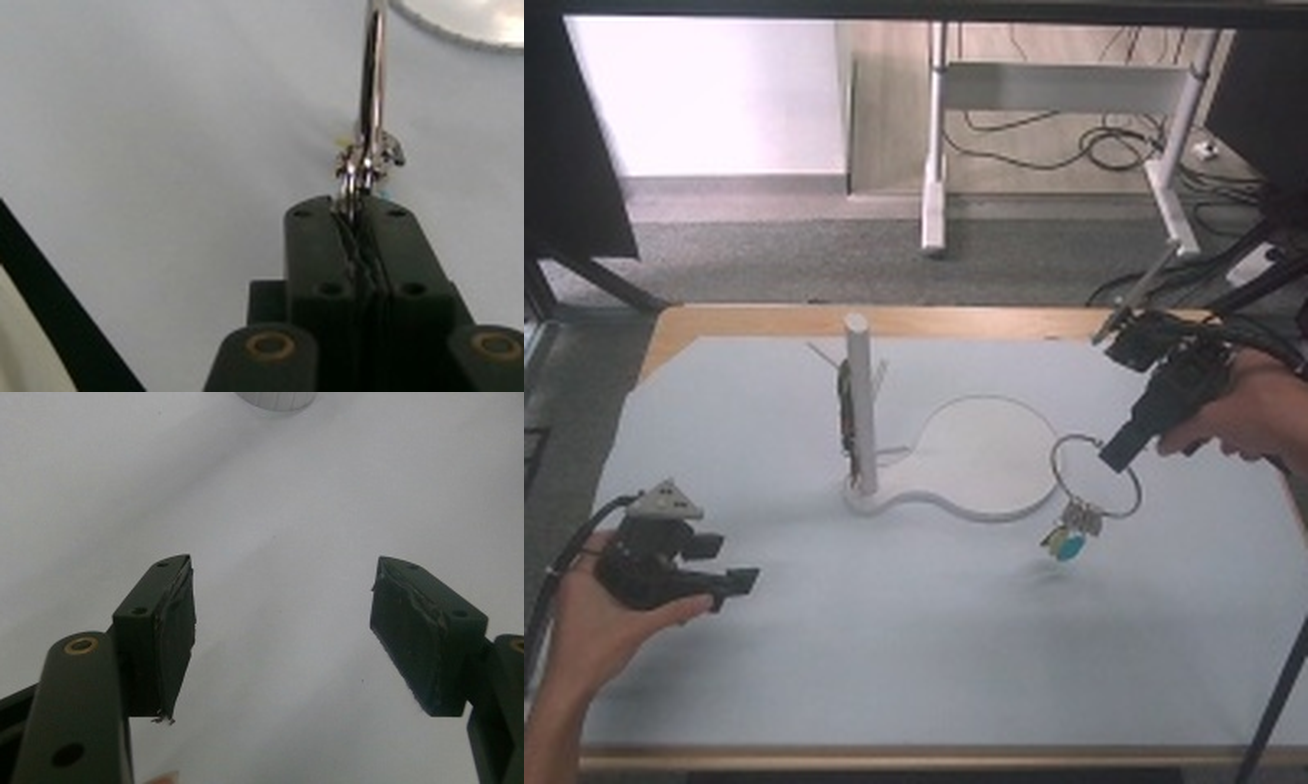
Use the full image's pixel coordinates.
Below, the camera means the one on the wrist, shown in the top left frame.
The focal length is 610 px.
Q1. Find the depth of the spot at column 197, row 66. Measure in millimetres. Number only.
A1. 313

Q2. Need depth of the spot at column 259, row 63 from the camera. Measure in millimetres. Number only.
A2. 304

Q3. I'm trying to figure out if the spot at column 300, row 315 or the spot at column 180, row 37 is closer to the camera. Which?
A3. spot at column 300, row 315

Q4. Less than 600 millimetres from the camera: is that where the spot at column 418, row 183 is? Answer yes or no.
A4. yes

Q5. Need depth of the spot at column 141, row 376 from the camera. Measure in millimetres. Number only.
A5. 336

